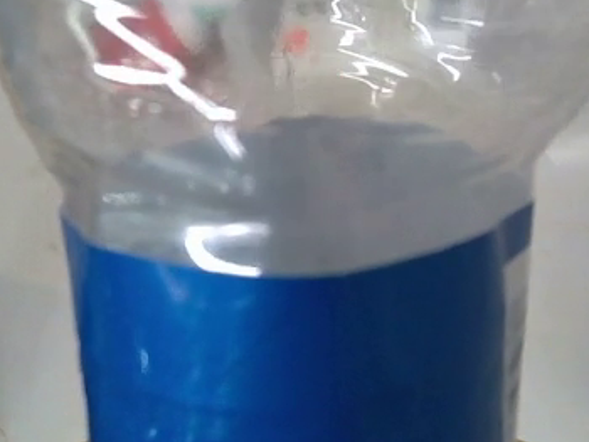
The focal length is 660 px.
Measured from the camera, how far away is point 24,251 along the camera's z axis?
39.2 cm

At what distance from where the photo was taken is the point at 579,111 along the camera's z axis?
0.689ft

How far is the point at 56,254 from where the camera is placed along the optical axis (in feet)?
1.211

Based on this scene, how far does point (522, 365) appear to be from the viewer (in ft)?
0.638

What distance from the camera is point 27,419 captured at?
33.0cm

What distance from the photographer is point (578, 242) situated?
197 millimetres

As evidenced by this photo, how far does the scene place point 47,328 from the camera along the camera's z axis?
34.8cm

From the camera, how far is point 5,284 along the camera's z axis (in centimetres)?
39.1
